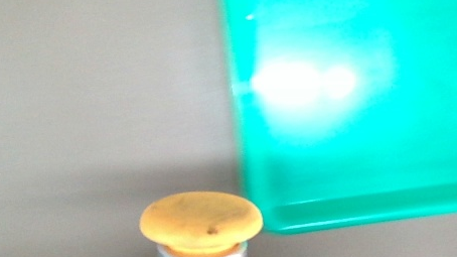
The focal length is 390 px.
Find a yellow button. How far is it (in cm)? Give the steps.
Location: (201, 226)
Opposite edges: (140, 226), (262, 226)
Size in the image = 262 - 140 = 122 px
True size ≈ 4.1 cm
Depth = focal length · true size / size in the image = 390 · 4.1 / 122 = 13.1 cm
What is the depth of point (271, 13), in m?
0.319
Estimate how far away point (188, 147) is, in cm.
33.5
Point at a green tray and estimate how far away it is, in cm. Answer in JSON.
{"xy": [389, 59], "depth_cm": 32.5}
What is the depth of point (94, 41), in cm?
32.2
